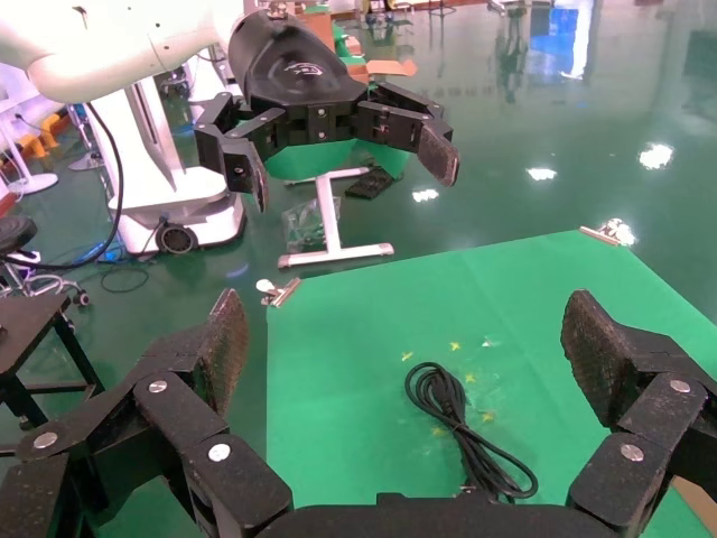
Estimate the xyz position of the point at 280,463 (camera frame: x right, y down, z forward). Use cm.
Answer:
(-8.5, 21.4, 53.5)

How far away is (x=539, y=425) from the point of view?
0.540 meters

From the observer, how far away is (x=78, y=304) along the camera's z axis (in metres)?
2.158

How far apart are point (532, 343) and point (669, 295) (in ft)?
0.791

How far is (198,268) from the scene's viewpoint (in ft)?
7.764

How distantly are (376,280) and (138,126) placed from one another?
1.858 meters

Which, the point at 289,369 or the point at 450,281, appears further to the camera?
the point at 450,281

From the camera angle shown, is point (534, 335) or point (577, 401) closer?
point (577, 401)

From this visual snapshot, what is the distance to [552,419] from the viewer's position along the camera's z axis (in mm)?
544

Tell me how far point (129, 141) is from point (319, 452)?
6.823 ft

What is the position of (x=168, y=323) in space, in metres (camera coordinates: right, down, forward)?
(-0.781, 0.224, 2.026)

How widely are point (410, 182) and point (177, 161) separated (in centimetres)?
121.9

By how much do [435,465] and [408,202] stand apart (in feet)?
6.916

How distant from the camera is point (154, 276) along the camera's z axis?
232.6cm

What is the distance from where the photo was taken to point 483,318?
701mm

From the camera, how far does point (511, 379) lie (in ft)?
1.965

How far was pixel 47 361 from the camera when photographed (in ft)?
5.937

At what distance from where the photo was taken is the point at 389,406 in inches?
23.03

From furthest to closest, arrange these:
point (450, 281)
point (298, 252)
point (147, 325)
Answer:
point (298, 252) > point (147, 325) > point (450, 281)

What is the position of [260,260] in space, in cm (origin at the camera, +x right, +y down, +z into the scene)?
(-47.4, -4.0, 238.8)

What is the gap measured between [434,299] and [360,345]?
0.146 m

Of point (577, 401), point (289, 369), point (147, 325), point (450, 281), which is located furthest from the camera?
point (147, 325)

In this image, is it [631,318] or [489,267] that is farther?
[489,267]
